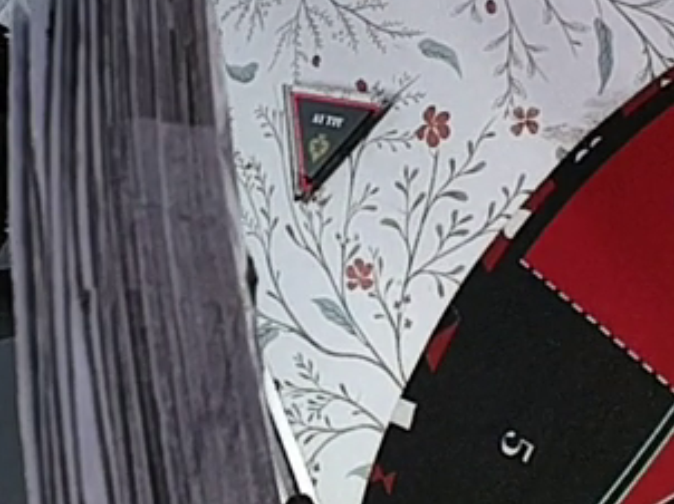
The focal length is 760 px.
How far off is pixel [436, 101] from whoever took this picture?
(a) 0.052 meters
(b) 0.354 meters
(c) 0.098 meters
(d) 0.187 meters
b
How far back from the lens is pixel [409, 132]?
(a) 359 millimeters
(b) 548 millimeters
a
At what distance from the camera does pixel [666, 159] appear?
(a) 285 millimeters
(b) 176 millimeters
a
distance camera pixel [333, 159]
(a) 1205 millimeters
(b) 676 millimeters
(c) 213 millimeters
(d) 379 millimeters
d
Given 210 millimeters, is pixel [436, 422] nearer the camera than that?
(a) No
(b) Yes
a
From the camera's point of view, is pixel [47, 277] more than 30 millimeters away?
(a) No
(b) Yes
b
